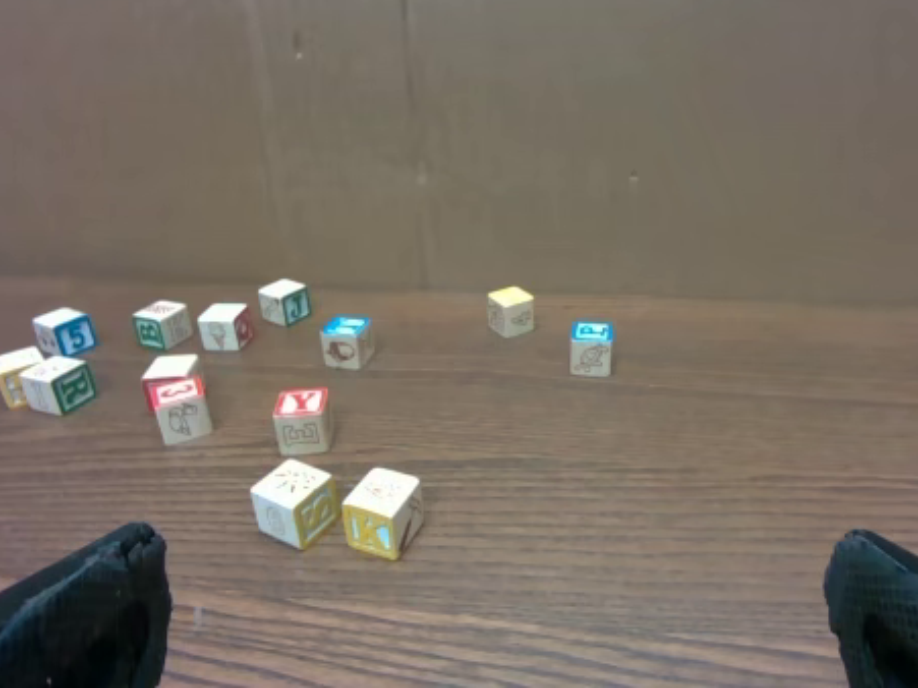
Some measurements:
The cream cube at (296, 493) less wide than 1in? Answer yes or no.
No
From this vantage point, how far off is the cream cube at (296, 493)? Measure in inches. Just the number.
13.2
